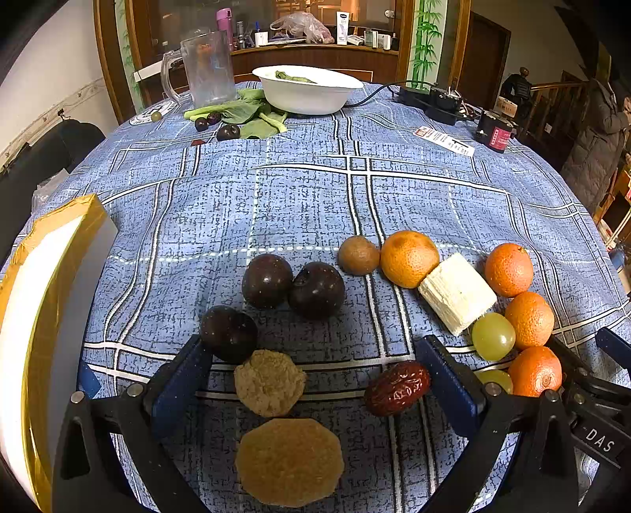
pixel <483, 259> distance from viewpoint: 143 mm.
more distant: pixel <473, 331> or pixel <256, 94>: Pixel <256, 94>.
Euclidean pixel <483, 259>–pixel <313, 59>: 992 mm.
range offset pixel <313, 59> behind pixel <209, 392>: 604 mm.
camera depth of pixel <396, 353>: 109 mm.
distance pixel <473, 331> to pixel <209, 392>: 137 mm.
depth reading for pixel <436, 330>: 115 mm.
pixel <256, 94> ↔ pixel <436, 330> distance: 396 mm.
